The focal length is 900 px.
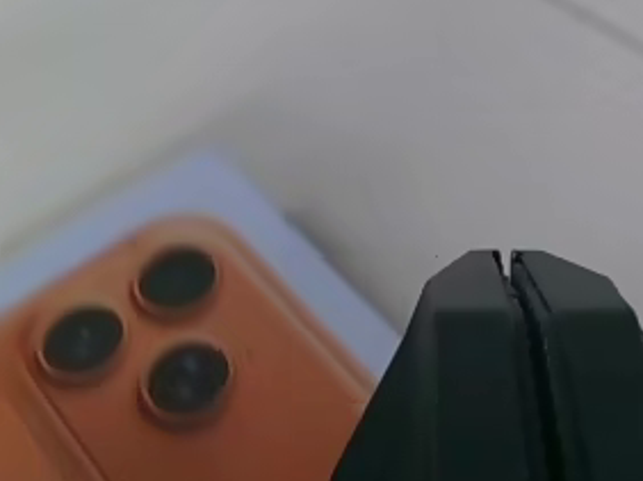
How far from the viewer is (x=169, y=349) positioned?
0.16m

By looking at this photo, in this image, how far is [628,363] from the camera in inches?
2.71

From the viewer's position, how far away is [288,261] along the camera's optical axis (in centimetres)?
17.0

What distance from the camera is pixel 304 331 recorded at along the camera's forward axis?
15.8cm

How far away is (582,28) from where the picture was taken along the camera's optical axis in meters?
0.23

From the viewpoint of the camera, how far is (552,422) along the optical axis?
6.5 centimetres

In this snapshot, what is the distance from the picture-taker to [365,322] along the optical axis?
0.16 m

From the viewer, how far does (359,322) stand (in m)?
0.16

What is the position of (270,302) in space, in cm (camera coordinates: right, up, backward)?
(-0.9, -1.1, -16.1)

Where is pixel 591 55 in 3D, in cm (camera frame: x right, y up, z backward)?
(6.9, 4.7, -22.2)

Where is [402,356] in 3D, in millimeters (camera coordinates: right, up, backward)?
(7, -10, -74)

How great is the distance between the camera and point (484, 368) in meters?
0.07
